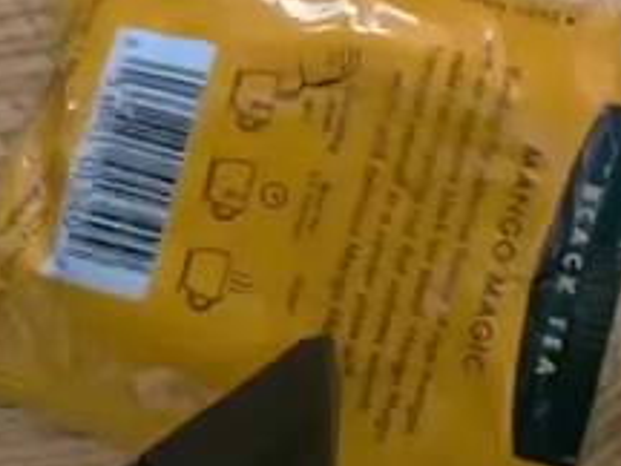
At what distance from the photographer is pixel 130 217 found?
0.11 m

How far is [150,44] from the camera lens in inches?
4.59

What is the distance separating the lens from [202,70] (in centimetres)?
11.5

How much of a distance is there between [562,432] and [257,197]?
44mm

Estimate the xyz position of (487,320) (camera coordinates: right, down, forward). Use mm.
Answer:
(20, 10, 106)

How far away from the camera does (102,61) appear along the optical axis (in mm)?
117

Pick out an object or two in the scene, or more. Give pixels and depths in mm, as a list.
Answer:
- yellow tea sachet [309, 214]: 111 mm

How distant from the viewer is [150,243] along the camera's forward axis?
0.370 feet

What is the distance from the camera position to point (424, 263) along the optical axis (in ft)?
0.35

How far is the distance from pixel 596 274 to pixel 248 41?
0.163ft

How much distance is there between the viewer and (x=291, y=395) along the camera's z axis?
0.09 meters

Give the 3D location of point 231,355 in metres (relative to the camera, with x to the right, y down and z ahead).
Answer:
(-0.009, 0.014, 0.110)

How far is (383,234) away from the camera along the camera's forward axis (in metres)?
0.11

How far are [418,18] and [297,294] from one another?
0.04 metres
